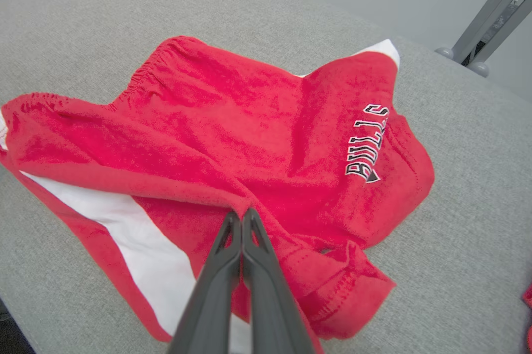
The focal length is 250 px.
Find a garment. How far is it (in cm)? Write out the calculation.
Location: (226, 134)
Edge pixels: (31, 190), (424, 197)
Size in the image = √((424 − 31)² + (197 − 190)²) = 393 px
True size ≈ 27.7 cm
Depth = focal length × true size ÷ size in the image = 250 × 27.7 ÷ 393 = 17.6 cm
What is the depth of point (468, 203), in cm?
17.9
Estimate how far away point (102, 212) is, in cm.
16.0
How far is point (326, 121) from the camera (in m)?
0.173
